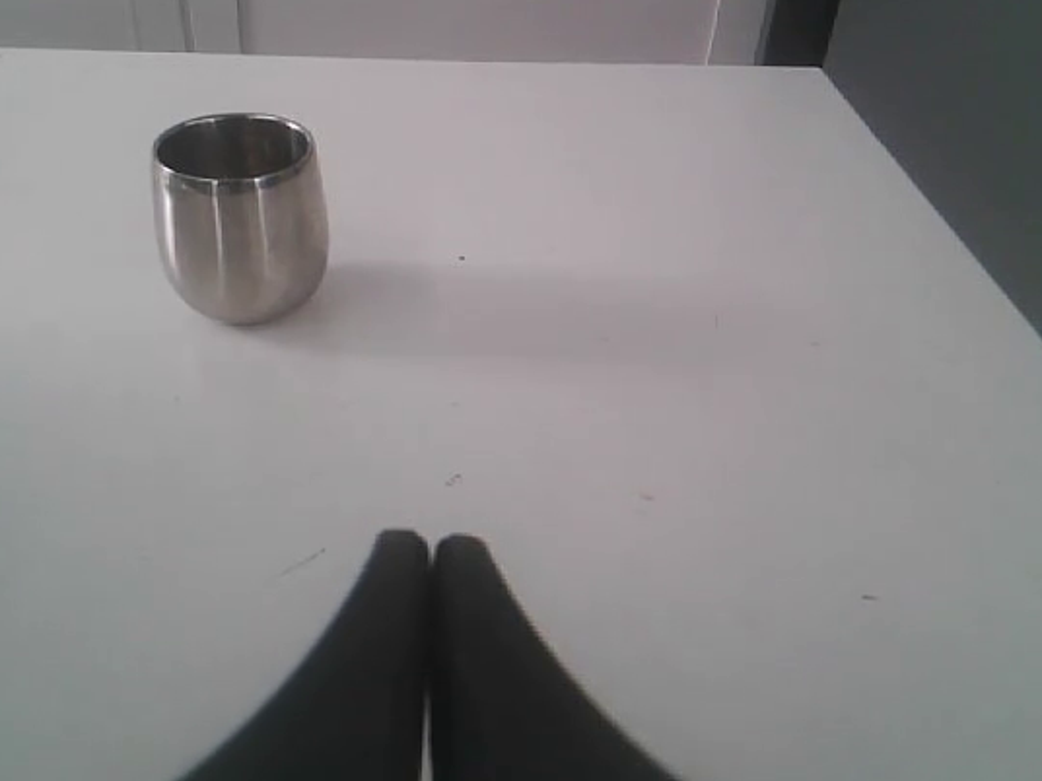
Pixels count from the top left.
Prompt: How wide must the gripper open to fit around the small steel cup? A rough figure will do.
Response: 7 cm

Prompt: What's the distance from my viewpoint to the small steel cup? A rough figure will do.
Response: 39 cm

